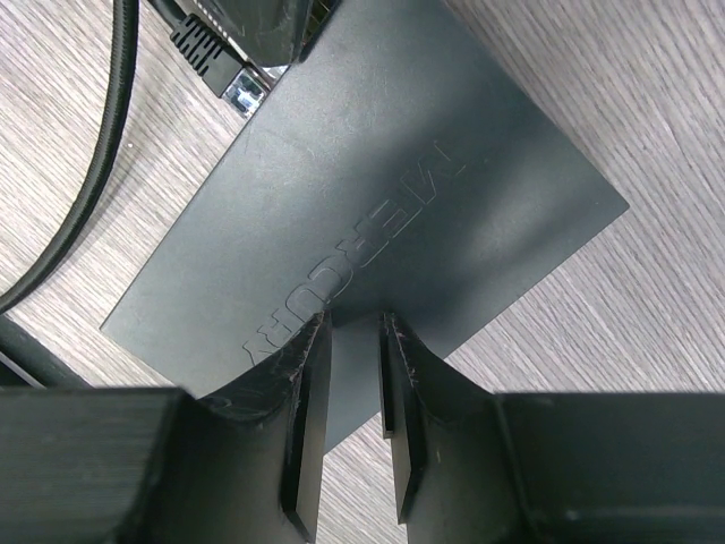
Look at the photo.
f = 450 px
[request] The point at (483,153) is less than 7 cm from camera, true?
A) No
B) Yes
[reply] A)
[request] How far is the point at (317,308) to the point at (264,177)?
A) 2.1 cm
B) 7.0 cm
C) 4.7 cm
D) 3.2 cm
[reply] C)
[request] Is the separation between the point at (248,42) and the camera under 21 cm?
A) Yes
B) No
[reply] A)
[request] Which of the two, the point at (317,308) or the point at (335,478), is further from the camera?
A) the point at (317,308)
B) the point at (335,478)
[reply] B)
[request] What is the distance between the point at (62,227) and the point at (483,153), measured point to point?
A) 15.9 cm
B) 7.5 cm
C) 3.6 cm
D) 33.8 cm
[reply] A)
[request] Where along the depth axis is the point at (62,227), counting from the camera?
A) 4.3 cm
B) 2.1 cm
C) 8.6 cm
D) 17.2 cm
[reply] D)
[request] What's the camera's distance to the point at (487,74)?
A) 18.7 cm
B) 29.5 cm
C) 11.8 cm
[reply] C)
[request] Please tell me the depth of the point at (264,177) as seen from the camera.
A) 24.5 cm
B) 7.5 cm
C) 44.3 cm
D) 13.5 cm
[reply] D)
